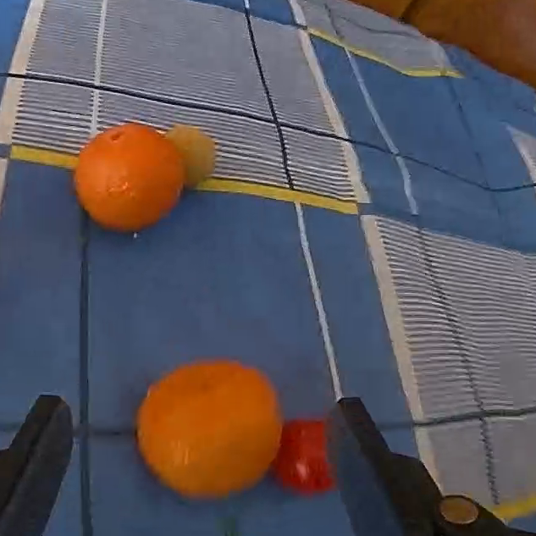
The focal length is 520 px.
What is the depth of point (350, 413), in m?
0.096
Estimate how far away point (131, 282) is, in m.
0.187
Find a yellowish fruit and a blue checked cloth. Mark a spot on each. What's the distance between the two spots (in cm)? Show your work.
Yellowish fruit: pixel (199, 150), depth ≈ 20.7 cm
Blue checked cloth: pixel (406, 234), depth ≈ 25.4 cm
Offset across the image ≈ 11.1 cm
Depth offset = 25.4 - 20.7 = 4.7 cm
Straight-line distance = √(offset across the image² + depth offset²) = √(11.1² + 4.7²) = 12.1 cm
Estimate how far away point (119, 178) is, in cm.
17.4
